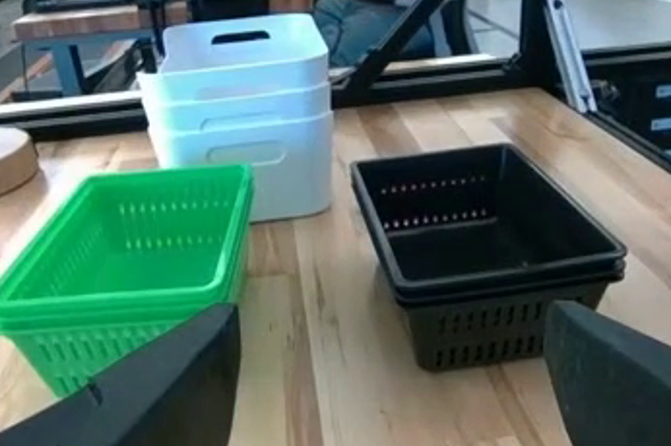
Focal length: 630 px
If the hand sits mid-frame, which side of it, left or right, has less room to spare because of the black basket at <493, 249>?
A. left
B. right
Answer:
B. right
Which edge of the photo, right or left, is the green basket at <132, 258> nearer to?
A. left
B. right
Answer:
A. left
If the arm reached for the image centre instead of the green basket at <132, 258>, which way would it be off from the green basket at <132, 258>, left or right?
A. left
B. right
Answer:
B. right
